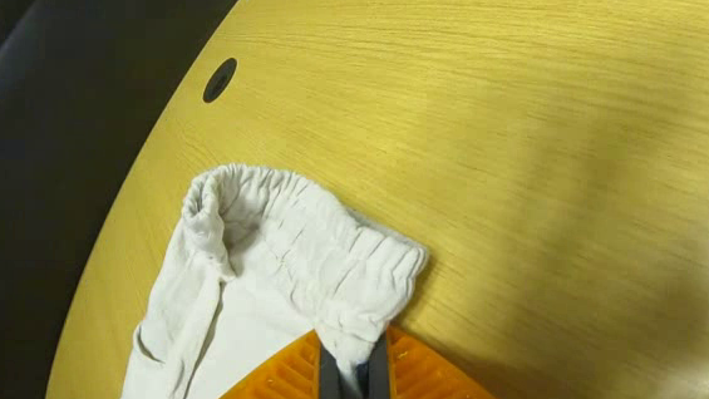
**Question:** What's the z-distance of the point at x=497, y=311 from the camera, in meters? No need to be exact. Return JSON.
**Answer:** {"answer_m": 0.12}

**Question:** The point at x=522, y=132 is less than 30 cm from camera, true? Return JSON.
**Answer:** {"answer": true}

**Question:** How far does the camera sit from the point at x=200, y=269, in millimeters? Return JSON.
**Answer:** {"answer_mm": 198}

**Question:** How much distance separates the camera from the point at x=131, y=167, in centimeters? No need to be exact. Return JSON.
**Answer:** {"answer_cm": 43}

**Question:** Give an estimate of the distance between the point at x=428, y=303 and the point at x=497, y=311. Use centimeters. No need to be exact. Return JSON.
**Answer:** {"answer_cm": 3}

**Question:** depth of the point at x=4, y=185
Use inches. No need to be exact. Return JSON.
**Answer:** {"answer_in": 13}

